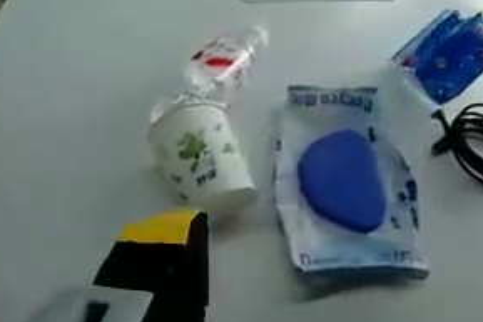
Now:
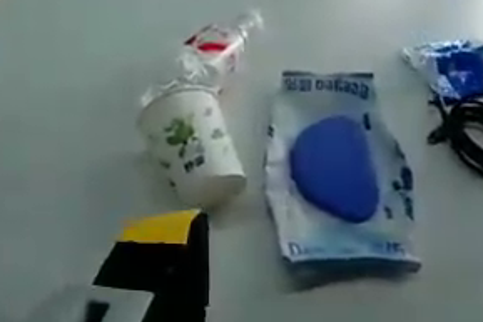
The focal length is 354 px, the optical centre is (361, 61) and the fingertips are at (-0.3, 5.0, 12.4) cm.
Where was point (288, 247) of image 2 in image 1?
[299, 258]
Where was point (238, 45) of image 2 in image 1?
[244, 61]
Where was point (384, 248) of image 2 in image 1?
[392, 256]
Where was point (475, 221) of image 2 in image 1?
[479, 228]
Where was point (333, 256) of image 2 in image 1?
[343, 265]
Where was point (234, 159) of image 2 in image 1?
[245, 173]
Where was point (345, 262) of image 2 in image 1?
[355, 271]
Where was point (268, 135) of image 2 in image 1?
[276, 149]
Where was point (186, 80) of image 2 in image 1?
[194, 95]
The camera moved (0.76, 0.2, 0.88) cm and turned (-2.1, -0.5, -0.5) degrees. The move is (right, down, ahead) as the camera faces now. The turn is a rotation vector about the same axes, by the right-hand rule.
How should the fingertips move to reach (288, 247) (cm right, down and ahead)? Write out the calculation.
Match in image 1: (299, 258)
Lens distortion: large, but it mostly cancels out here
Corrected for the turn = (299, 258) rotated by (2.1, 0.5, 0.5) degrees = (302, 241)
Parallax in x = 302 - 288 = 14 px
Pixels from centre = 302 - 361 = -59 px
Depth = (focal length · move right - pixels from centre · move ahead) / parallax = (354 · 0.76 - (-59) · 0.88) / 14 = (269.04 - (-51.92)) / 14 = 320.96 / 14 = 22.9 cm
Right of the camera ≈ -5.3 cm
Down from the camera ≈ 13.6 cm
From the fingertips = (right, down, depth) - fingertips = (-5.3, 13.6, 22.9) - (-0.3, 5.0, 12.4) = (-5.0, 8.6, 10.5) cm
Between the fingers? no
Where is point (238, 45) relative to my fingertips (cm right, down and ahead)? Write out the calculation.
Match in image 1: (244, 61)
Lens distortion: small
Corrected for the turn = (244, 61) rotated by (2.1, 0.5, 0.5) degrees = (247, 47)
Parallax in x = 247 - 238 = 9 px, too small to triangulate
Depth by eye ≈ 33.6 cm
Right of the camera ≈ -12.2 cm
Down from the camera ≈ -1.6 cm
From the fingertips = (right, down, depth) - fingertips = (-12.2, -1.6, 33.6) - (-0.3, 5.0, 12.4) = (-11.9, -6.6, 21.2) cm
Between the fingers? no
